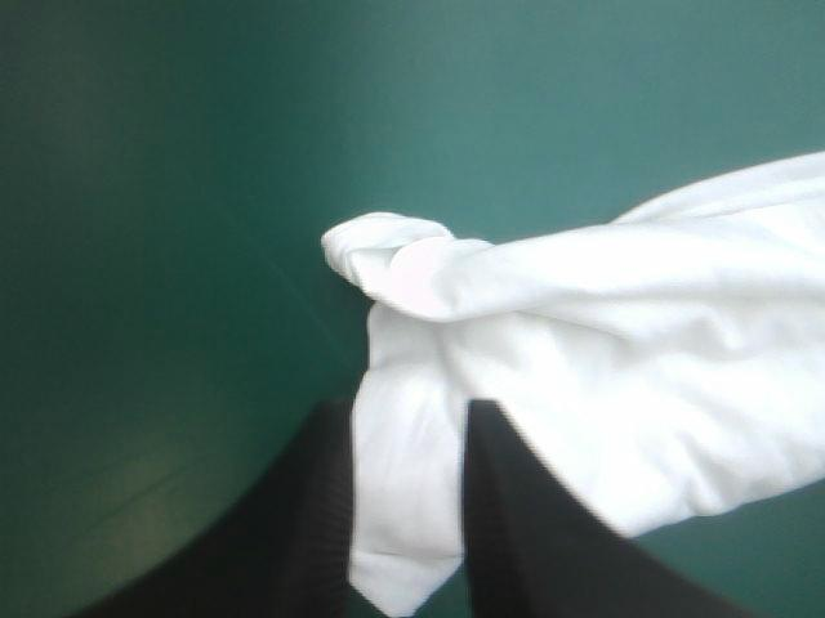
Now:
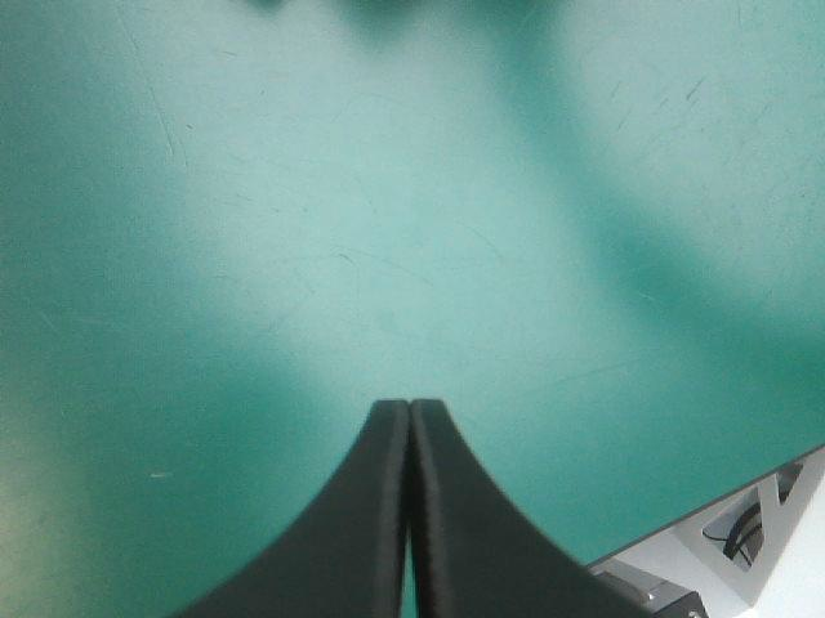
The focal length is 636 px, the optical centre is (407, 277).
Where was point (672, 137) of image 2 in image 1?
out of view
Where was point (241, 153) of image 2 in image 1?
out of view
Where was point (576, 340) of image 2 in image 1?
out of view
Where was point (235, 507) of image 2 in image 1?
out of view
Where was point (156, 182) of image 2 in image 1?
out of view
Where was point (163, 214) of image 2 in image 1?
out of view
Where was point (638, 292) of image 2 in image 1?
out of view
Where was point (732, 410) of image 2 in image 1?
out of view
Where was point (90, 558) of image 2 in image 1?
out of view
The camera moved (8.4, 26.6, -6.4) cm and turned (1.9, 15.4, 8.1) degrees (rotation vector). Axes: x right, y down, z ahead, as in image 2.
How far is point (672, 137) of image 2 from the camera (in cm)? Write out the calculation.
Match in image 1: out of view, so can't triangulate
Depth by eye ≈ 38.3 cm
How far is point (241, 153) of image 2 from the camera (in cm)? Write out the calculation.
Match in image 1: out of view, so can't triangulate
Depth by eye ≈ 32.7 cm
